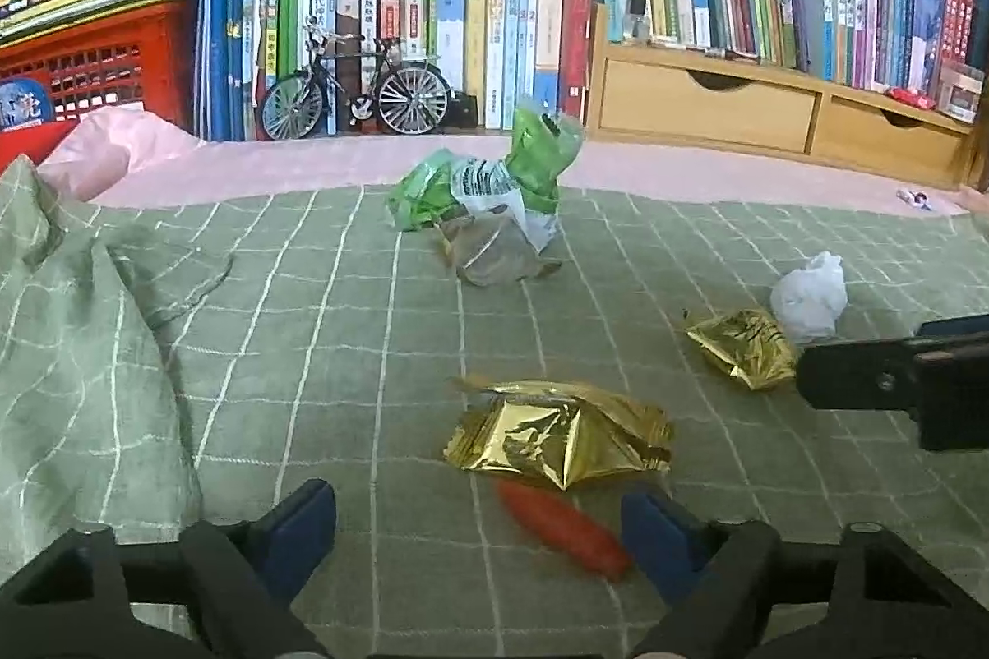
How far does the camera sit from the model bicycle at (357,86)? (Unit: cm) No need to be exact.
51
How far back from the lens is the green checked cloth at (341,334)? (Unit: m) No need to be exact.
0.25
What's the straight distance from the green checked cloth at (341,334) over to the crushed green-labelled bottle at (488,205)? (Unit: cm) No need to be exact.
10
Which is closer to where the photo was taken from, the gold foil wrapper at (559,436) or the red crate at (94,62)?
gold foil wrapper
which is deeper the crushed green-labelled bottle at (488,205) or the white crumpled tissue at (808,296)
crushed green-labelled bottle
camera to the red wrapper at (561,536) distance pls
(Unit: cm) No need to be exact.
17
